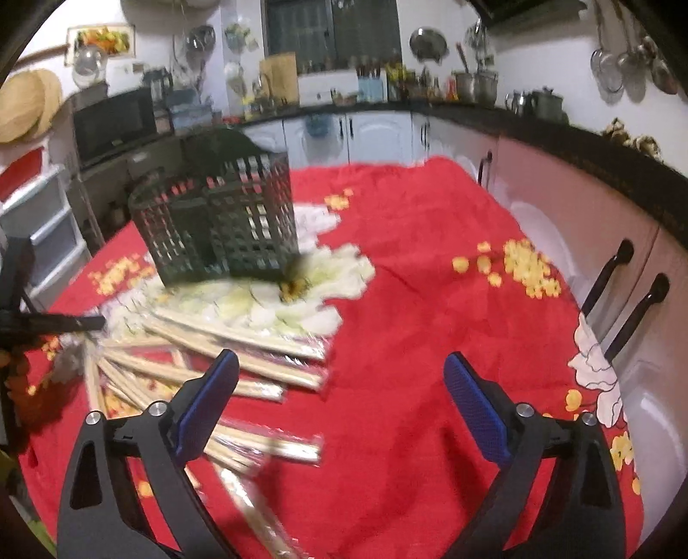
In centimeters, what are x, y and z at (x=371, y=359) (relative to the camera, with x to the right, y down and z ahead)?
(2.1, 5.5, 18.0)

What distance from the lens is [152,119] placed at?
2.483ft

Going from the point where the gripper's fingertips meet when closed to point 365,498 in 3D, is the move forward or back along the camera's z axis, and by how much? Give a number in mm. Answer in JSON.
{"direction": "back", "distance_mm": 25}

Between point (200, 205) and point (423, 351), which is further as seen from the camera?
point (200, 205)

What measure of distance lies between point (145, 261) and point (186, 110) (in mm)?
1424

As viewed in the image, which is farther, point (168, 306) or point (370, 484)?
point (168, 306)

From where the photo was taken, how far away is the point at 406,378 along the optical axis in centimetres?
16.5

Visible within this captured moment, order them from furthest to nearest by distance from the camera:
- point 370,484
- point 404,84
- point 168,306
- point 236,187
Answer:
point 404,84
point 168,306
point 236,187
point 370,484

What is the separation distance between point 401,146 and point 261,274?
1.57 meters

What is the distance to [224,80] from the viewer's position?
1470 mm

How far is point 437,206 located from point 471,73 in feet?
3.70

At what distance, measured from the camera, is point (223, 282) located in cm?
25.4

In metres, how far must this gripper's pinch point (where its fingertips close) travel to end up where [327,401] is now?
0.05

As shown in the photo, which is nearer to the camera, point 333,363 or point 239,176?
point 333,363

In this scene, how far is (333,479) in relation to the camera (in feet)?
0.38

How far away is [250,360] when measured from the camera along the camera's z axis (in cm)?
18.0

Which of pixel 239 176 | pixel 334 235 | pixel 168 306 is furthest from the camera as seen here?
pixel 334 235

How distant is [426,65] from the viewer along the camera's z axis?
148.1 cm

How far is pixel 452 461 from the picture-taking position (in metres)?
0.11

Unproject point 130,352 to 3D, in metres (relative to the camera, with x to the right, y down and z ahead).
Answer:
(-0.207, 0.069, 0.191)

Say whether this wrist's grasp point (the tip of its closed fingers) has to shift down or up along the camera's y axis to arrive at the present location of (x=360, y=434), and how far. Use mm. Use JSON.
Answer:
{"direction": "down", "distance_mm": 53}

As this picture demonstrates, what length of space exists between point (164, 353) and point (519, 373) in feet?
0.95

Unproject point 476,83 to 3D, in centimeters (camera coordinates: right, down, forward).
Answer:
(64.8, -95.4, 87.3)

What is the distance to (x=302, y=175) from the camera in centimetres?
55.2

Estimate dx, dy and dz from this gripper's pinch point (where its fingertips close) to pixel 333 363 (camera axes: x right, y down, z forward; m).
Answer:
(-0.007, 0.021, 0.052)

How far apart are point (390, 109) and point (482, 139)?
1.16 meters

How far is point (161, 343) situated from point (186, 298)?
60mm
